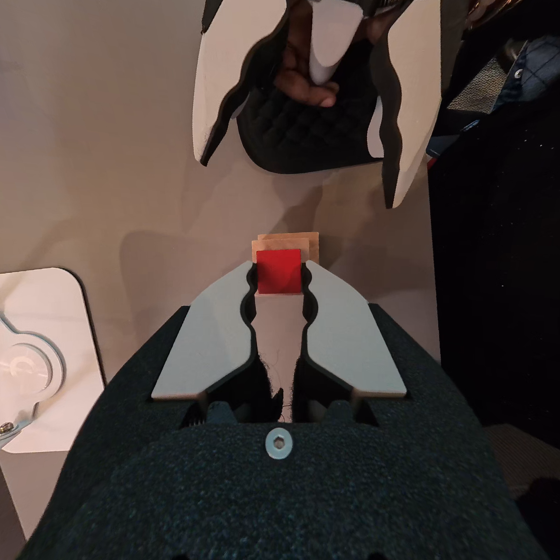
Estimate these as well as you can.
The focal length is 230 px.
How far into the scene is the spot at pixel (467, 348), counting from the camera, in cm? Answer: 28.2 centimeters
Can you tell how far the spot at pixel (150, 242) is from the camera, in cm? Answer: 25.5 centimeters
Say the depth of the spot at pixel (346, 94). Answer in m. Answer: 0.203 meters
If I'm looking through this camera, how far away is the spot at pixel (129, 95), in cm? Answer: 23.5 centimeters
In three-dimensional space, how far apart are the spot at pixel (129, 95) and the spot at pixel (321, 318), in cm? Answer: 29.7 centimeters
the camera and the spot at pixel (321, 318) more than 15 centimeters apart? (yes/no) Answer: no
